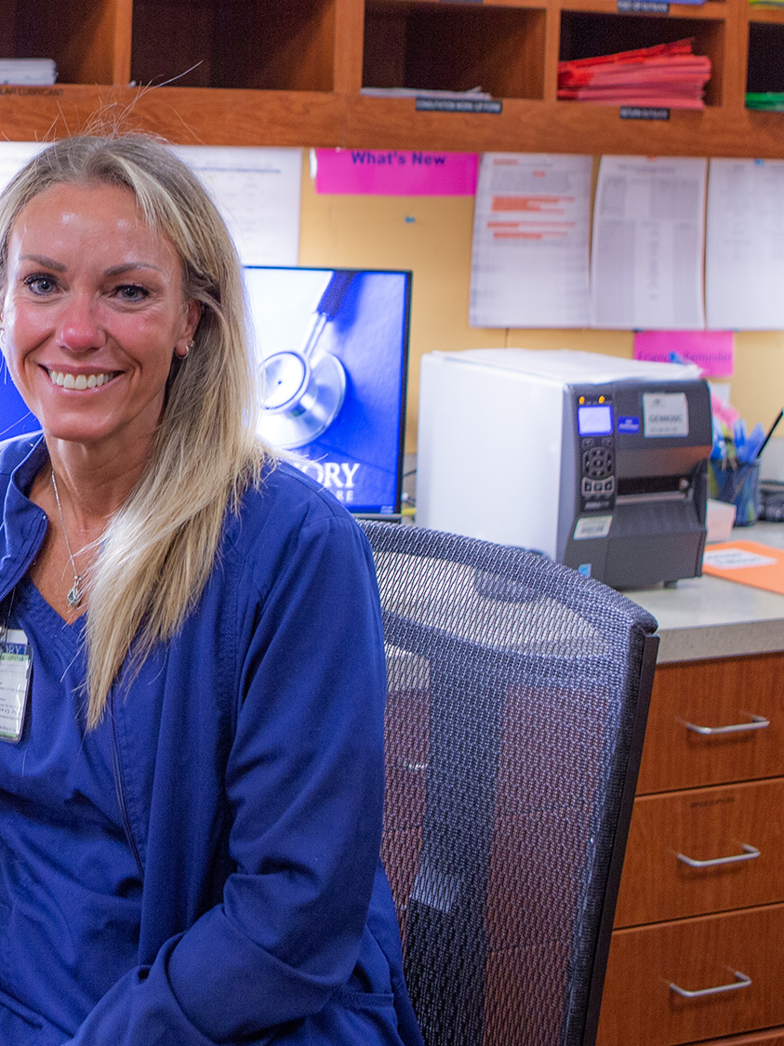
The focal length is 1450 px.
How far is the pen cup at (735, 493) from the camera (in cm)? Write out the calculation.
Opposite edges: (740, 463), (740, 526)
Real size ≈ 11.3 cm
Size in the image = 526 - 463 = 63 px
Depth = focal length · real size / size in the image = 1450 · 11.3 / 63 = 260.1 cm
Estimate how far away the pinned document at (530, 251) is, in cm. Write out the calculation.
Opposite edges: (530, 154), (530, 328)
Real size ≈ 31.1 cm
Size in the image = 328 - 154 = 174 px
Depth = focal length · real size / size in the image = 1450 · 31.1 / 174 = 259.2 cm
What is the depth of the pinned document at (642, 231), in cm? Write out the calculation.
Opposite edges: (650, 158), (646, 328)
Real size ≈ 31.2 cm
Size in the image = √((650 - 646)² + (328 - 158)²) = 170 px
Depth = focal length · real size / size in the image = 1450 · 31.2 / 170 = 266.1 cm
